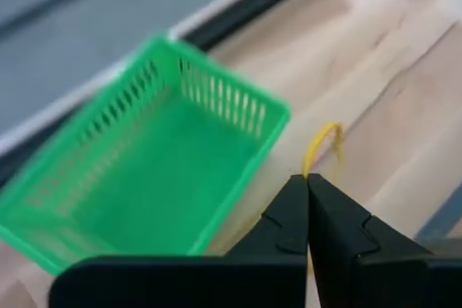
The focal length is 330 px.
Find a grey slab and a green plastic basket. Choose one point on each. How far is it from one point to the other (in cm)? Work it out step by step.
Grey slab: pixel (13, 79), depth ≈ 113.2 cm
Green plastic basket: pixel (129, 188), depth ≈ 24.1 cm
Difference across the image ≈ 84.4 cm
Depth difference = 113.2 − 24.1 = 89.1 cm
Total distance = √(difference across the image² + depth difference²) = √(84.4² + 89.1²) = 122.7 cm
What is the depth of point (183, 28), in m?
0.28
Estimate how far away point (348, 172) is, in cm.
25.8
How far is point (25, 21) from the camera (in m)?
1.21
